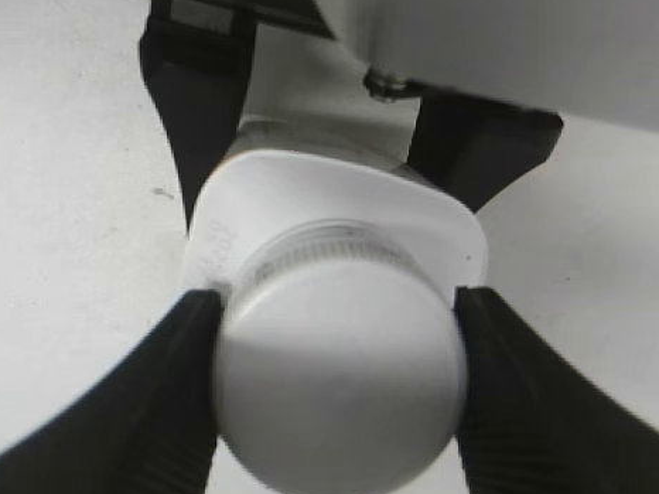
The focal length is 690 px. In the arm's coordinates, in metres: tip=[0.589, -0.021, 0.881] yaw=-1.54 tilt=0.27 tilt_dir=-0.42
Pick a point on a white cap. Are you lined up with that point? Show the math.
White cap: pixel (337, 394)
Going straight down, the gripper lands at: (340, 338)
Offset right in the image ≈ -0.004 m
Offset up in the image ≈ 0.004 m
Image right, in the arm's axes = (cos(yaw), sin(yaw)) = (cos(-1.54), sin(-1.54)) = (0.031, -1.000)
Image up, in the arm's axes = (-sin(yaw), cos(yaw)) = (1.000, 0.031)
Move = offset right · image right + offset up · image up = -0.004 · (0.031, -1.000) + 0.004 · (1.000, 0.031) = (0.004, 0.004) m
New position = tip + move = (0.589, -0.021) + (0.004, 0.004) = (0.593, -0.017) m
Length of the move = √(0.004² + 0.004²) = 0.006 m
Lined up (within 0.02 m)? 0.006 < 0.02, so yes
